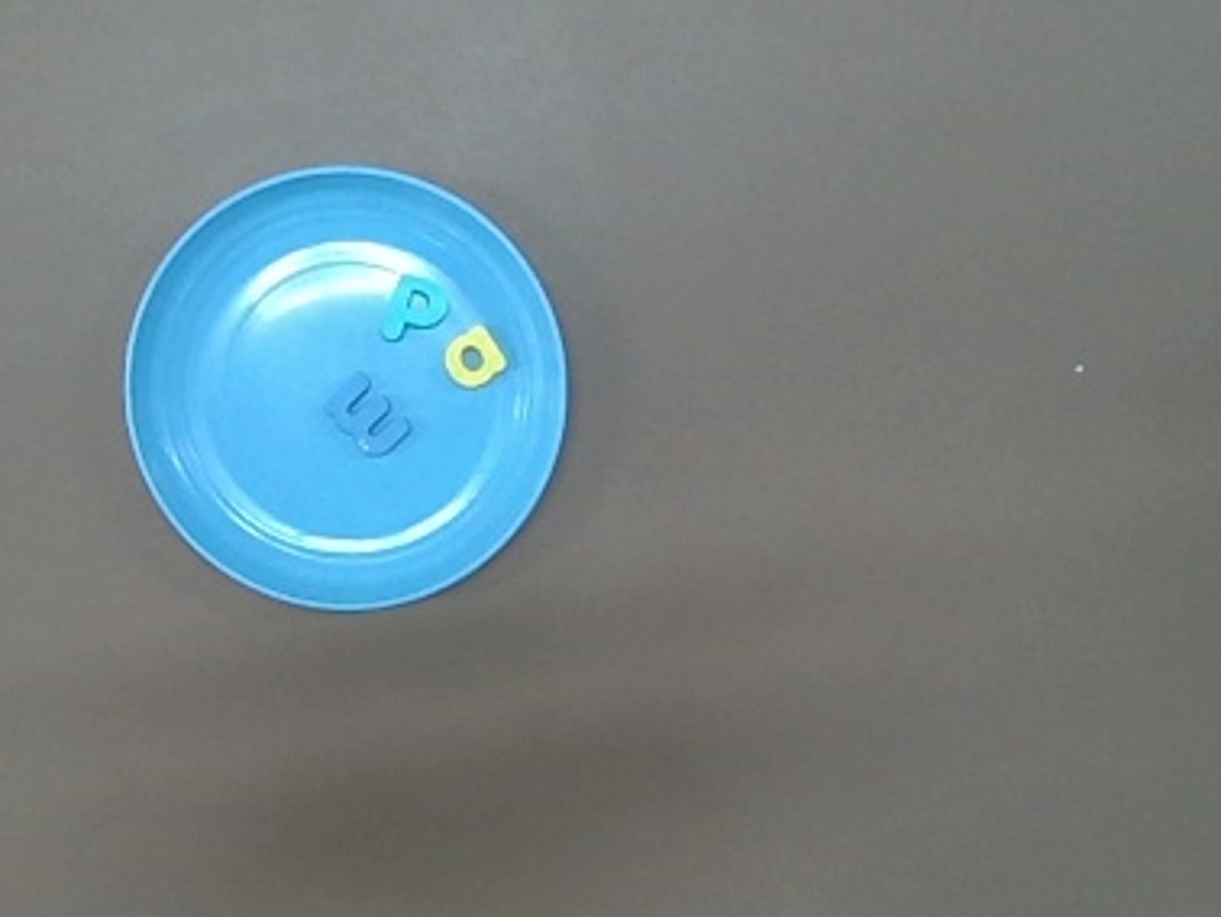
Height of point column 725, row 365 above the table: 0.0 cm.
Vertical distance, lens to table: 58.7 cm.
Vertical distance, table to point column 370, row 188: 2.0 cm.
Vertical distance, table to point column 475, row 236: 2.1 cm.
